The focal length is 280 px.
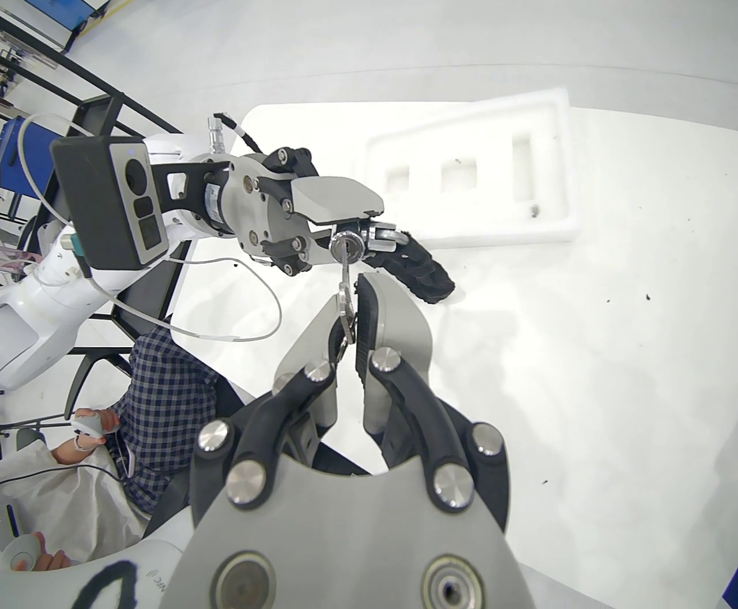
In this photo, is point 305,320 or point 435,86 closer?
point 305,320

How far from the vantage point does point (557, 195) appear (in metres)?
0.33

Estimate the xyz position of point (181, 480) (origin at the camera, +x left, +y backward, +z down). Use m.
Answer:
(0.388, -0.569, 0.413)

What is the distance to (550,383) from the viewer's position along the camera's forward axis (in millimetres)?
332

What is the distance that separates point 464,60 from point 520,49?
0.21m

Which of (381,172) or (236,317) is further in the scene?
(236,317)

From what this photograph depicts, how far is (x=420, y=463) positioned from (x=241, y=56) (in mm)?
2307

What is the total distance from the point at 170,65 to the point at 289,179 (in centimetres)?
288.9

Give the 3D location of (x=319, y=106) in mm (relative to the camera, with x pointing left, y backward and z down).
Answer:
(84, -556, -379)

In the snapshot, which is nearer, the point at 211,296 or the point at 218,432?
the point at 218,432

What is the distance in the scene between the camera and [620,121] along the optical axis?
0.34 metres

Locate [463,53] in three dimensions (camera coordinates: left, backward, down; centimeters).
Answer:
(-42.0, -105.1, -95.5)

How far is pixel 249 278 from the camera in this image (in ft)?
1.85

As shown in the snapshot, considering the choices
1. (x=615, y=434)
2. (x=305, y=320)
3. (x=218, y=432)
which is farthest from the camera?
(x=305, y=320)

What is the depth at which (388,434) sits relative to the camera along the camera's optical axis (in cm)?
8.6

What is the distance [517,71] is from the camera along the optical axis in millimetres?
959

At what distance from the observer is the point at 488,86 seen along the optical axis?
3.256ft

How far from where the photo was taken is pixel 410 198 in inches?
16.47

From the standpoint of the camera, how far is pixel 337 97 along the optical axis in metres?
1.26

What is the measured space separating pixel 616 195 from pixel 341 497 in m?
0.47

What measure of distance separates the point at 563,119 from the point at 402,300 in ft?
1.37

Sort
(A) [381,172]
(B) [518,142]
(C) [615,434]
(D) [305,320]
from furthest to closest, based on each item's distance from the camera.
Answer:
(D) [305,320] > (A) [381,172] > (B) [518,142] > (C) [615,434]

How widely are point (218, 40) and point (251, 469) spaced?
2656 millimetres
